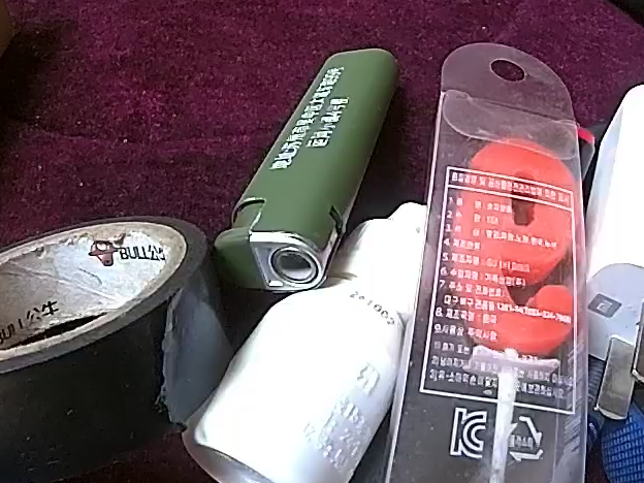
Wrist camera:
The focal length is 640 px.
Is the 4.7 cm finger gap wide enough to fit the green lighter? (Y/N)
Y.

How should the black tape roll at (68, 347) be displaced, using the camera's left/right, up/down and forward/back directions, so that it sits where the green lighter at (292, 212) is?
2.6 cm right, then 1.7 cm up, then 3.7 cm forward.

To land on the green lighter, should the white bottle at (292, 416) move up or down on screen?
Up.

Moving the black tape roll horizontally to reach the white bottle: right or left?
Right.

